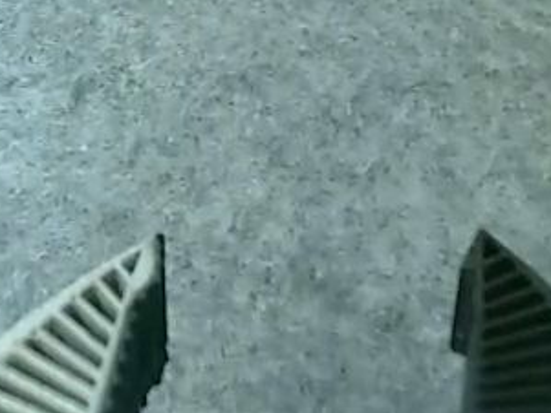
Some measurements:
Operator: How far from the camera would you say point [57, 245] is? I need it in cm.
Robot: 17.0 cm
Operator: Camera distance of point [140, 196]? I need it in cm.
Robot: 17.4 cm
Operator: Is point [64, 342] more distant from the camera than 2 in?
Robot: yes
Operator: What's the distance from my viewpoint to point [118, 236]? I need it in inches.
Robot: 6.8 in
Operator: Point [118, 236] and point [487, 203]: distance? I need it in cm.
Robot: 8.0 cm
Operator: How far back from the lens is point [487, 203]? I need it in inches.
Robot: 7.2 in
